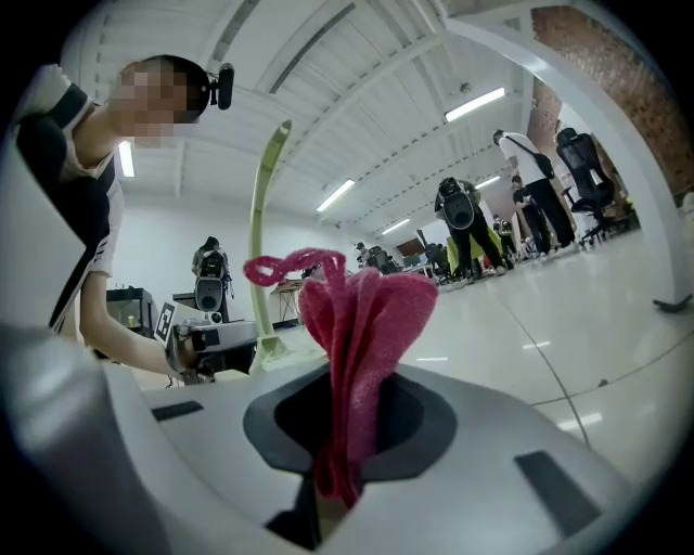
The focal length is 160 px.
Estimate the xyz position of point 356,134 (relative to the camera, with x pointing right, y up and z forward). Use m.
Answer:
(0.088, 2.560, 2.367)

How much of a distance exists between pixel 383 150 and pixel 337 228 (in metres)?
2.966

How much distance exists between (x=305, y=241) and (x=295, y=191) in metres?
1.303

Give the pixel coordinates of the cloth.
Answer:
(358,326)

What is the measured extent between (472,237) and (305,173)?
3.233 meters

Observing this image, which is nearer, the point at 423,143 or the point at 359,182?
the point at 423,143

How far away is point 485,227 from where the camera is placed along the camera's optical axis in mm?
1492

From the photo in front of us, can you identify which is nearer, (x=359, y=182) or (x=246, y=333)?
(x=246, y=333)

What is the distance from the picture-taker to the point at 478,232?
1.534 meters

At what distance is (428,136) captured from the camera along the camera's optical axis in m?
2.470

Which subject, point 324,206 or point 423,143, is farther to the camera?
point 324,206

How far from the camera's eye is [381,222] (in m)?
6.098

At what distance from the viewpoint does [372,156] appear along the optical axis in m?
2.957

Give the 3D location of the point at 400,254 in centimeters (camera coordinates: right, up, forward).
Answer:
(218.2, 105.4, 699.8)

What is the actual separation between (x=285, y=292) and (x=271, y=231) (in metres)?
1.522

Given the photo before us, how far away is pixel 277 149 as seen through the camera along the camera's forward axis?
18.3cm

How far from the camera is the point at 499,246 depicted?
5.399 feet

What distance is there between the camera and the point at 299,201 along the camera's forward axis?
12.500 ft
